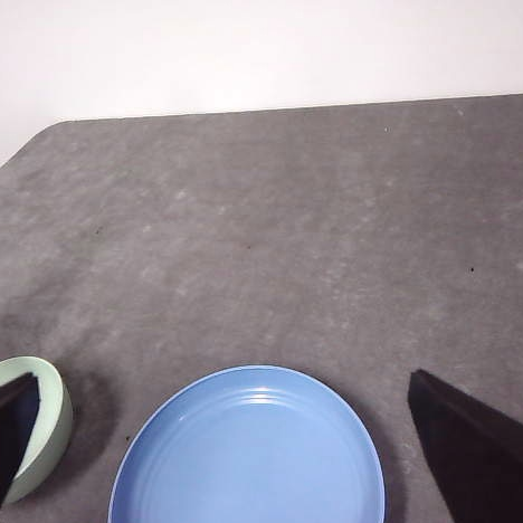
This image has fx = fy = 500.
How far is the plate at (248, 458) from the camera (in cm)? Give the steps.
Physical size ≈ 18.9 cm
Edge pixels: (127, 450), (376, 450)
Size in the image = 376 - 127 = 249 px
Distance from the camera = focal length × physical size / size in the image = 500 × 18.9 / 249 = 38.0 cm
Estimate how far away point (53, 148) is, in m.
0.92
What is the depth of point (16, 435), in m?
0.11
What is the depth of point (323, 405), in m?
0.39
